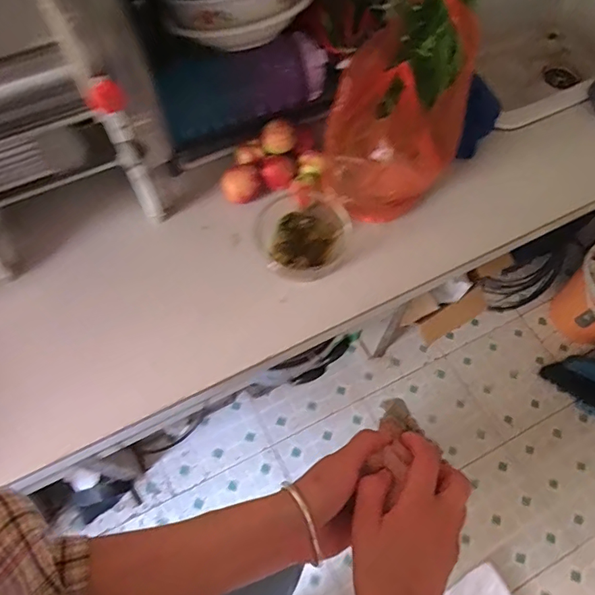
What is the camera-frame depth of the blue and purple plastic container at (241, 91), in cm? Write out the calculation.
Edges: (162, 107), (326, 56)
True size parallel to the image plane ≈ 27.5 cm
Size in pixels = √((326 - 162)² + (107 - 56)²) = 172 px
Focal length ≈ 460 px
Depth = focal length · true size / size in pixels = 460 · 27.5 / 172 = 73.5 cm
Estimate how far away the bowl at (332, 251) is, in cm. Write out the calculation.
Edges: (253, 228), (352, 228)
True size parallel to the image plane ≈ 15.1 cm
Size in pixels = 352 - 253 = 99 px
Depth = focal length · true size / size in pixels = 460 · 15.1 / 99 = 70.2 cm
